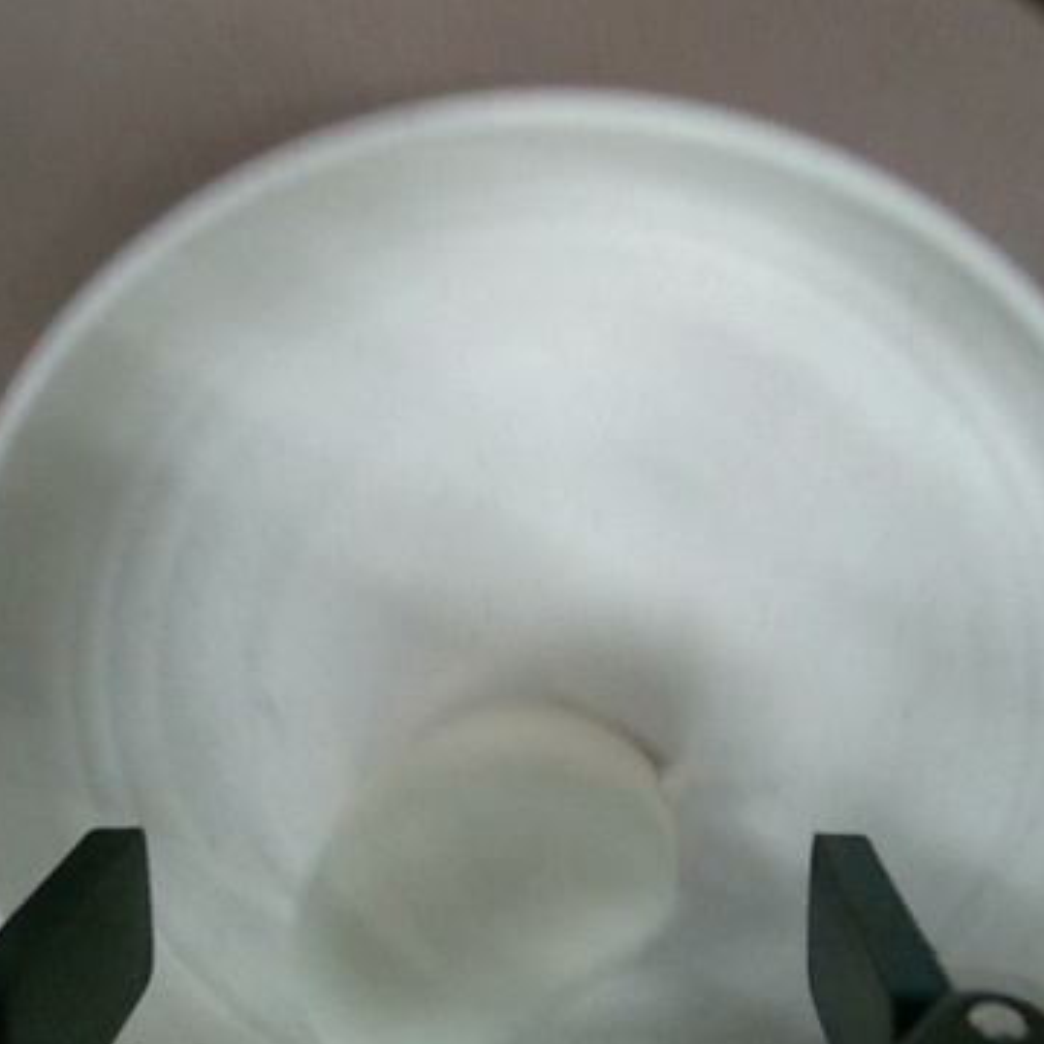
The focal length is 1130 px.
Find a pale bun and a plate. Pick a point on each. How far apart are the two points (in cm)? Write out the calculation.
Pale bun: at (498, 885), depth ≈ 19.2 cm
Plate: at (775, 402), depth ≈ 18.0 cm
Offset in the image plane ≈ 9.3 cm
Depth offset = 19.2 − 18.0 = 1.2 cm
Total distance = √(offset in the image plane² + depth offset²) = √(9.3² + 1.2²) = 9.4 cm
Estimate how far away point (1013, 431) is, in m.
0.175
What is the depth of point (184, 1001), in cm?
20.0
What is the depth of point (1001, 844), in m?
0.190
